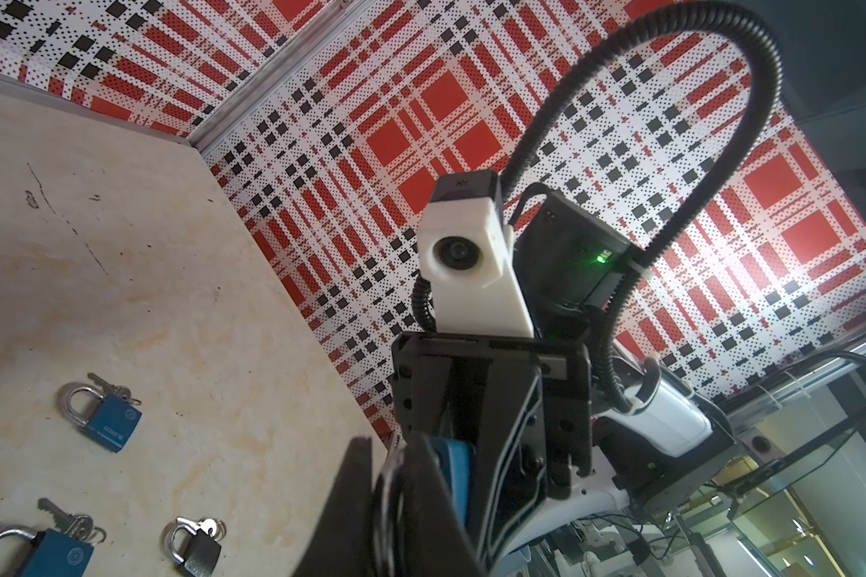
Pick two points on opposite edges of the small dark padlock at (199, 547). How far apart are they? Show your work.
Actual size ~ 4.8 cm
Edge pixels: (165, 546), (220, 548)
Size in pixels = sqrt((220 - 165)**2 + (548 - 546)**2) = 55 px
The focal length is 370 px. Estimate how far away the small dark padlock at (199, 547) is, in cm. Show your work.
Depth = focal length * actual size / size in pixels = 370 * 4.8 / 55 = 32.3 cm
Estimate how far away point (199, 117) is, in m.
0.757
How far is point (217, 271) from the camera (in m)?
0.588
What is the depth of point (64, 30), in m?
0.486
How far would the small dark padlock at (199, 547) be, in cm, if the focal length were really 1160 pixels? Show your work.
Depth = focal length * actual size / size in pixels = 1160 * 4.8 / 55 = 101.2 cm
